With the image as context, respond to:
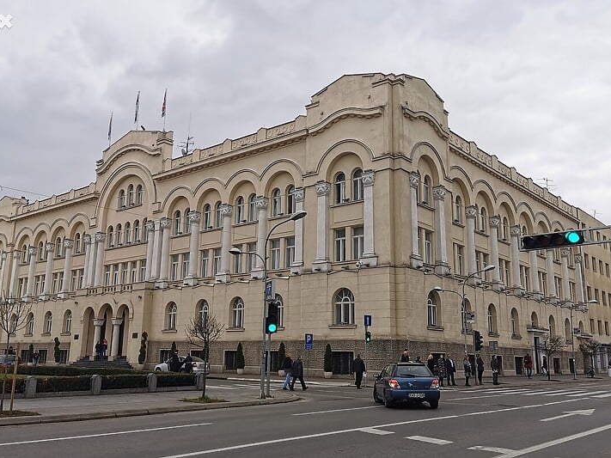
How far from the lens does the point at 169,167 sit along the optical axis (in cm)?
5095

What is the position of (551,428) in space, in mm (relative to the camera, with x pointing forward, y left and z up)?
(13594, -5650, -4583)

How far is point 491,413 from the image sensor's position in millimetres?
16786

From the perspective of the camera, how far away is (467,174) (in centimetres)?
4521

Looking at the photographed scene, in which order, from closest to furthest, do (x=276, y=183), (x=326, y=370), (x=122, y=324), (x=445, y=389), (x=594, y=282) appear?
(x=445, y=389), (x=326, y=370), (x=276, y=183), (x=122, y=324), (x=594, y=282)

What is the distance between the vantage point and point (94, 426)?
1427 centimetres

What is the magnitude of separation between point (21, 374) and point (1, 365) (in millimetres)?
3425

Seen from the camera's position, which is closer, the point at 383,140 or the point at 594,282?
the point at 383,140

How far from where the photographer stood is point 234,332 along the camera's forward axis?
4242cm

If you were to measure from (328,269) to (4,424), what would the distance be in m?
25.2

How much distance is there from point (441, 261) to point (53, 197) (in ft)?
145

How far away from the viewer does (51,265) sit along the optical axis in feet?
203

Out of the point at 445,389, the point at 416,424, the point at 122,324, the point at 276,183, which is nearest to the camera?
the point at 416,424

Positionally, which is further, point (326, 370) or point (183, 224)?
point (183, 224)

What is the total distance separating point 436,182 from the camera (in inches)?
1605

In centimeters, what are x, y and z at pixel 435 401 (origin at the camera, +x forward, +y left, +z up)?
(1849, -407, -541)

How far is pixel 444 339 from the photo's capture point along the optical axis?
1488 inches

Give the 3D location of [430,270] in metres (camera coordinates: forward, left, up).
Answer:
(37.92, -8.06, -2.65)

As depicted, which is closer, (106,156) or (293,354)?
(293,354)

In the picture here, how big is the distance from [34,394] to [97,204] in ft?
128

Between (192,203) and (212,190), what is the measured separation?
213 cm

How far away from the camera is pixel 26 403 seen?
18.9 metres

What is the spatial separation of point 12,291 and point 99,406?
54.6m
